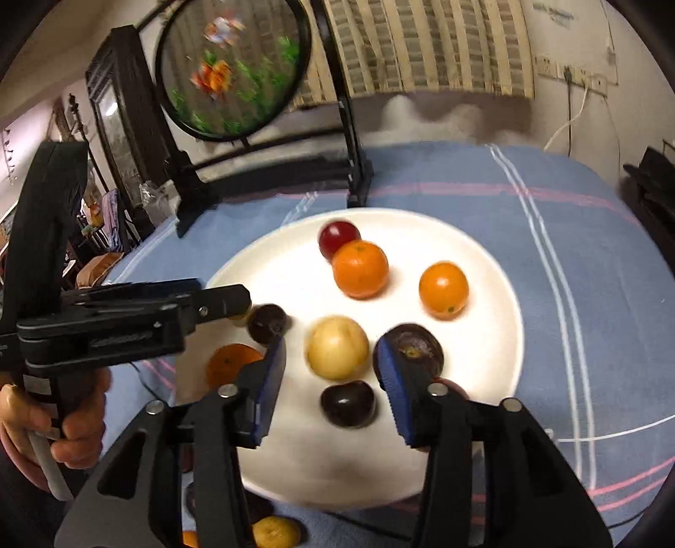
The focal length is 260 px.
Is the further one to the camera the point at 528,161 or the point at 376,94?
the point at 376,94

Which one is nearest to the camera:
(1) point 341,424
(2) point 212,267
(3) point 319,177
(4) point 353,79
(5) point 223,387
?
(5) point 223,387

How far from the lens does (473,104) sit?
671mm

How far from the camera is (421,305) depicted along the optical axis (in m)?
0.191

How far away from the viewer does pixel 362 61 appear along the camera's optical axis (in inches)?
24.13

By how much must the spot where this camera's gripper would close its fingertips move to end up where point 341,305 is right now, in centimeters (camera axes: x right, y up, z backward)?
(0.5, 1.2, -8.3)

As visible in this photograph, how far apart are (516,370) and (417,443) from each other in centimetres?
8.9

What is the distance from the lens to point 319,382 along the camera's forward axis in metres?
0.166

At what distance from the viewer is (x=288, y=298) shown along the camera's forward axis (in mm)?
232

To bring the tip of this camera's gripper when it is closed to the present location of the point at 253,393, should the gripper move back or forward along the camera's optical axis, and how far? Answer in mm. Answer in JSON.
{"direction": "back", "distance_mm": 53}

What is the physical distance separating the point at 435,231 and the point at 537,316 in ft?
0.380

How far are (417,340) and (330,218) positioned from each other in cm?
16.4

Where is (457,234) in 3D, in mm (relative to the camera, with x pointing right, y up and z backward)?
(104, 35, -202)

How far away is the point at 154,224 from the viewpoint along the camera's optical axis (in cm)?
90.7

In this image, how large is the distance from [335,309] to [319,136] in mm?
252

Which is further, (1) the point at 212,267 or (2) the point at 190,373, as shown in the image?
(1) the point at 212,267

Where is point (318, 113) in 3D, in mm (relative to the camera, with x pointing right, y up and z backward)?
(-62, 642, -882)

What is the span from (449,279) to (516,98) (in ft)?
3.055

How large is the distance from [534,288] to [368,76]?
2.676 ft

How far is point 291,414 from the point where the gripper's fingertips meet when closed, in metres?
0.066

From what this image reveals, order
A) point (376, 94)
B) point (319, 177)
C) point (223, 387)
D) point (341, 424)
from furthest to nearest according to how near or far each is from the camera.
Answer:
point (376, 94)
point (319, 177)
point (341, 424)
point (223, 387)

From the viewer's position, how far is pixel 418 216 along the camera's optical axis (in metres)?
0.232

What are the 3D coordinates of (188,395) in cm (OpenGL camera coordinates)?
(-10.1, -8.4, -14.5)

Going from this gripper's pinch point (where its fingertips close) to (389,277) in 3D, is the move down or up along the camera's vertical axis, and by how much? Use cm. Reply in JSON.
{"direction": "up", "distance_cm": 3.5}

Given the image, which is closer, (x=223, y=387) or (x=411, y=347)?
(x=223, y=387)

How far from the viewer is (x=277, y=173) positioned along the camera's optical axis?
1.266 ft

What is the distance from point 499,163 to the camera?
0.319 metres
